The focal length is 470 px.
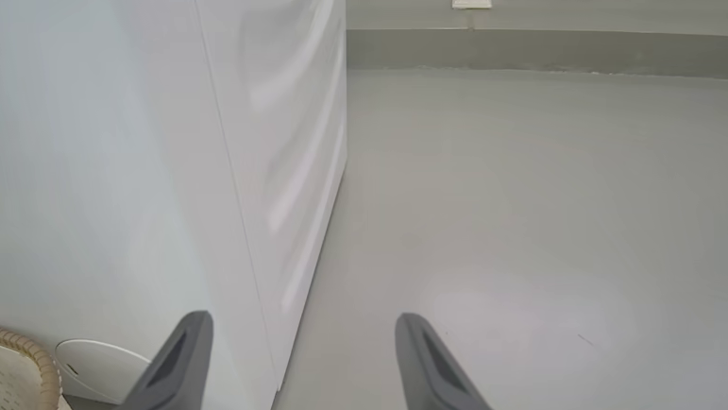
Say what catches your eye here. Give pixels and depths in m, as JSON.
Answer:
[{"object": "white washing machine", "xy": [63, 148], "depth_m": 0.181}, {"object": "low ledge", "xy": [622, 22], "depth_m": 0.867}, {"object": "round cap", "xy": [98, 370], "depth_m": 0.315}]

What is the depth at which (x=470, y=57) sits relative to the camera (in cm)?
88.0

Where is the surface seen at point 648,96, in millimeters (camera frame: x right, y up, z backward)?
(429, 162, -799)

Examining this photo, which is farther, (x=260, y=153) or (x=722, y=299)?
(x=722, y=299)

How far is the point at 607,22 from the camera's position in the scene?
0.869 m

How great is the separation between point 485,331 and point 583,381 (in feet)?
0.286

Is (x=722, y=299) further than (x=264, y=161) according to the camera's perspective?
Yes

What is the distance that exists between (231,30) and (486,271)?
1.241 ft

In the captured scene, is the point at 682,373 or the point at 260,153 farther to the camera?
the point at 682,373

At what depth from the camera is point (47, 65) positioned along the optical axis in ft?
0.515

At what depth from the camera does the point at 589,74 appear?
2.808 feet

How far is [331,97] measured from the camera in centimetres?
51.0

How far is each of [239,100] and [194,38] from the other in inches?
2.25

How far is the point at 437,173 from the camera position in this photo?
65.5cm

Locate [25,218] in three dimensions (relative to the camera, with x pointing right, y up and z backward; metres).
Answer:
(-0.171, -0.006, -0.214)

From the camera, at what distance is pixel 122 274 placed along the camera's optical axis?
23.1cm

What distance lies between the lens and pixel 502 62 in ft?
2.890

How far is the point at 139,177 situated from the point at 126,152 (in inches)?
0.47
